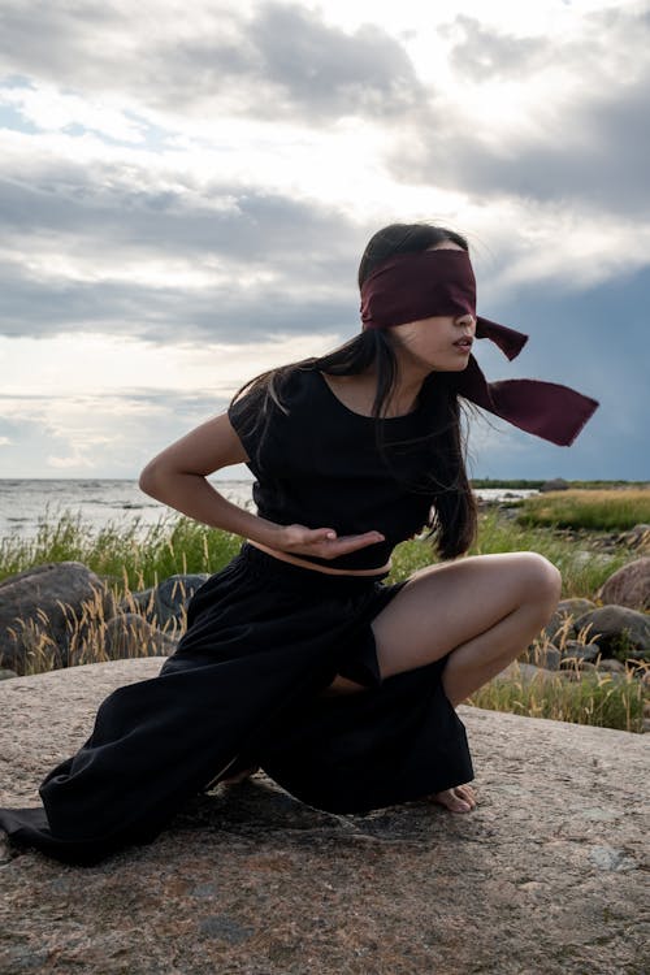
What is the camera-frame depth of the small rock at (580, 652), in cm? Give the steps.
Edge pixels: (561, 654), (600, 654)
Real span across the view ≈ 28.2 cm
Span in the image = 600 − 561 = 39 px
Focal length ≈ 970 px
Distance from the camera = focal length × real span / span in the image = 970 × 28.2 / 39 = 701.4 cm
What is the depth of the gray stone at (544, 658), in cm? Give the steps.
Edge pixels: (524, 657), (560, 657)
Real span across the view ≈ 25.1 cm
Span in the image = 560 − 524 = 36 px
Distance from the camera = focal length × real span / span in the image = 970 × 25.1 / 36 = 676.3 cm
